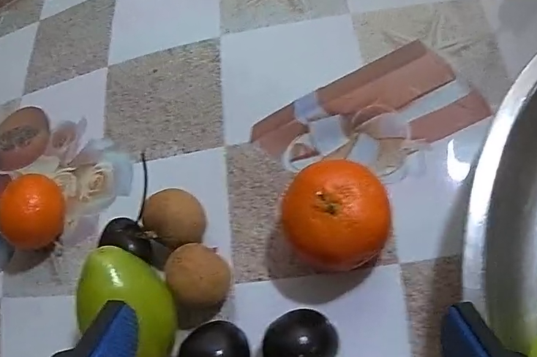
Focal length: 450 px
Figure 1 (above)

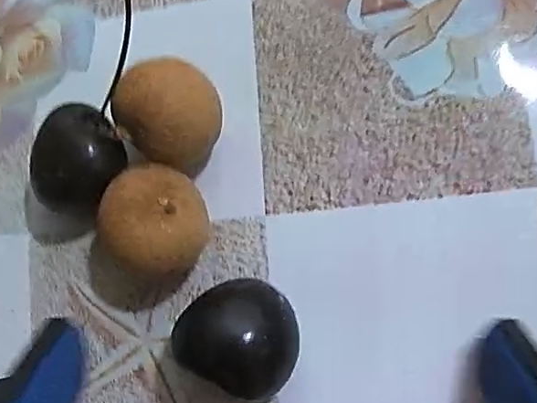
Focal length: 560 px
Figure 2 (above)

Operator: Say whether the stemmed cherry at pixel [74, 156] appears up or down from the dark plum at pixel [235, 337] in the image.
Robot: Up.
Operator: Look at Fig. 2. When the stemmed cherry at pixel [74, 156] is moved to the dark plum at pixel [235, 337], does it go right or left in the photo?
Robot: Right.
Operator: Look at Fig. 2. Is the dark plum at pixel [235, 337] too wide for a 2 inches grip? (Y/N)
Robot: N.
